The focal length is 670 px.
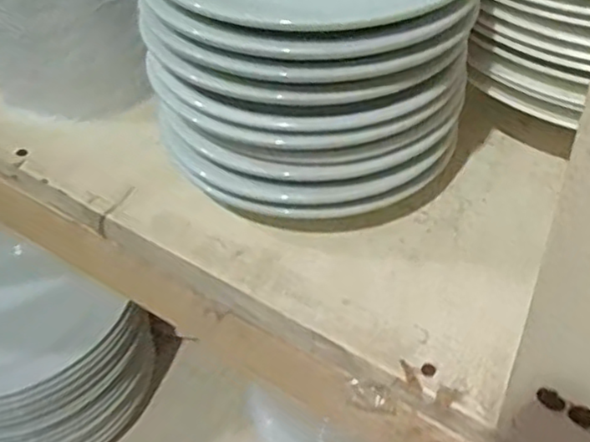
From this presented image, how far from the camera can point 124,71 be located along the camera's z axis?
14.14 inches

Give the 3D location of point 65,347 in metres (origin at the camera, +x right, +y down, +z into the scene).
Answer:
(-0.190, 0.103, 0.644)

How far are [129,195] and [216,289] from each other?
6.5 cm

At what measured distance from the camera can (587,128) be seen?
141mm

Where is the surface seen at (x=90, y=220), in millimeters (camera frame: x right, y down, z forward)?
(-89, -3, 328)

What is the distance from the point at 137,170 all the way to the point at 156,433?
1.527 ft

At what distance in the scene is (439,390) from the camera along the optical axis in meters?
0.245

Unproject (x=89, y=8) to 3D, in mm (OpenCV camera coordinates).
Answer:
(-97, -104, 334)

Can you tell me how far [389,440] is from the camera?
0.279 meters

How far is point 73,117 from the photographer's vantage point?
365 millimetres

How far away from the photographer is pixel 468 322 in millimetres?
264

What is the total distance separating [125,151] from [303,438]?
0.452 meters

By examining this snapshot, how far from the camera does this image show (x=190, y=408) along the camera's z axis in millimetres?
748

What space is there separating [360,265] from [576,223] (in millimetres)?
139

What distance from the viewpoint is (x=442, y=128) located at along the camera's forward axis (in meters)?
0.282

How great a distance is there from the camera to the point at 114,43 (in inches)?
13.79

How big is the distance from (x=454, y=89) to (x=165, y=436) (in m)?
0.563

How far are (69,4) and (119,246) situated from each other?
0.115 meters

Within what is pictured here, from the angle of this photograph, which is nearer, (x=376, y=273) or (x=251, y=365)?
(x=376, y=273)
